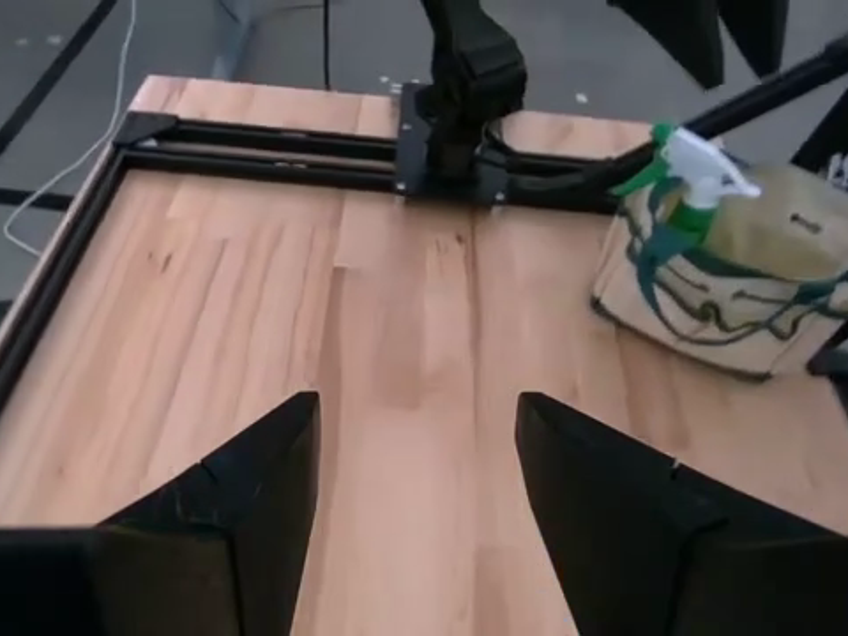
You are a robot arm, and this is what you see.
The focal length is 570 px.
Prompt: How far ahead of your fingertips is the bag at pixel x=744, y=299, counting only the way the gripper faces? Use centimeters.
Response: 31.8 centimeters.

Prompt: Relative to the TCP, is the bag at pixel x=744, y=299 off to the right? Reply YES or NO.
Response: YES.

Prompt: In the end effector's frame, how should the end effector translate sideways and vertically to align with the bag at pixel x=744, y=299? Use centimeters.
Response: 27.4 centimeters to the right and 7.5 centimeters down.

